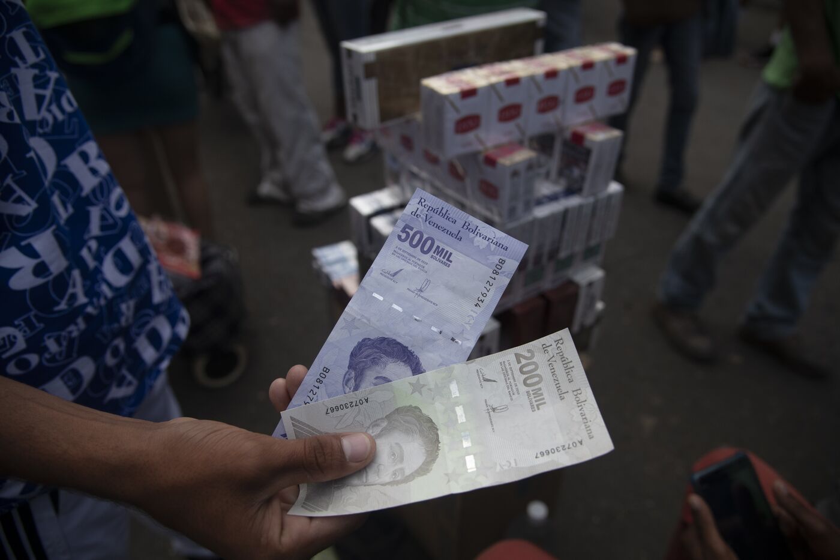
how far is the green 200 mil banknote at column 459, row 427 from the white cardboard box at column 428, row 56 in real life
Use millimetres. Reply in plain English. Straight-line distance, the white cardboard box at column 428, row 56 to the green 200 mil banknote at column 459, row 427: 400 mm.
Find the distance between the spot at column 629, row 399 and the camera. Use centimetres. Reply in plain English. The camera sees the spot at column 629, row 399 at a depth of 86.9 cm.
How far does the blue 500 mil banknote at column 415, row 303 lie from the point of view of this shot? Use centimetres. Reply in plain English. The z-distance from the camera to the blue 500 mil banknote at column 415, row 303 is 32.8 cm.
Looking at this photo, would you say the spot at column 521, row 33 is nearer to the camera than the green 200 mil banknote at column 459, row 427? no
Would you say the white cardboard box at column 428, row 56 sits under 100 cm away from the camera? yes
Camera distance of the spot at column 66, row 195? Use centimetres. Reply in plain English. The distance between the lens and the spot at column 66, row 195 is 38.4 cm.
